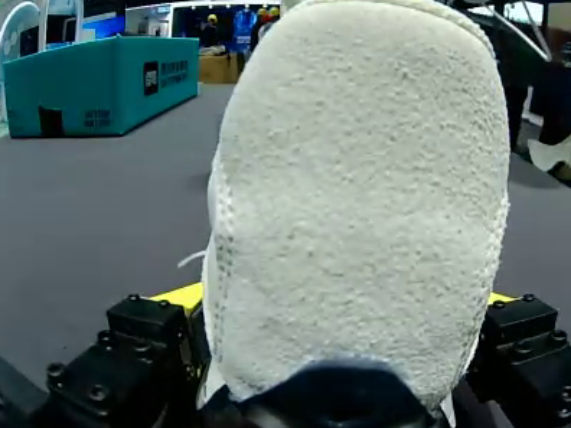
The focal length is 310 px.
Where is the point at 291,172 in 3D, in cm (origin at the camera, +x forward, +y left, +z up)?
(5.2, -0.1, 0.7)

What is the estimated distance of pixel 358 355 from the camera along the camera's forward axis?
1.96 inches

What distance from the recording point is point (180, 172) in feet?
0.944

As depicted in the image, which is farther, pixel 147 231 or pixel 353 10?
pixel 147 231

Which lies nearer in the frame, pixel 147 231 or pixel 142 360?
pixel 142 360

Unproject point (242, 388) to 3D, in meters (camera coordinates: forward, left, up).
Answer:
(0.056, 0.010, -0.036)

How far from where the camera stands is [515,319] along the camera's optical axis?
0.059m

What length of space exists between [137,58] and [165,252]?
0.358 m

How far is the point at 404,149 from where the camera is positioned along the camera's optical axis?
1.88 inches

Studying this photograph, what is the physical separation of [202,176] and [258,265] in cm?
24.2

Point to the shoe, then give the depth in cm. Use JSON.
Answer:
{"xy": [355, 192], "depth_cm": 5.0}

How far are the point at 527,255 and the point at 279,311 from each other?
0.671ft

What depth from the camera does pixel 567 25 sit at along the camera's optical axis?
1869mm

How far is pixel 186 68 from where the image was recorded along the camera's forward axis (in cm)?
59.2

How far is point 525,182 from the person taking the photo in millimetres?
283

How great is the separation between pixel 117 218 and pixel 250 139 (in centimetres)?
19.9

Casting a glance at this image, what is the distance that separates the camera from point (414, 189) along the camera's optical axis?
0.158ft

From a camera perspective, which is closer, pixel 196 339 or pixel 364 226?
pixel 364 226
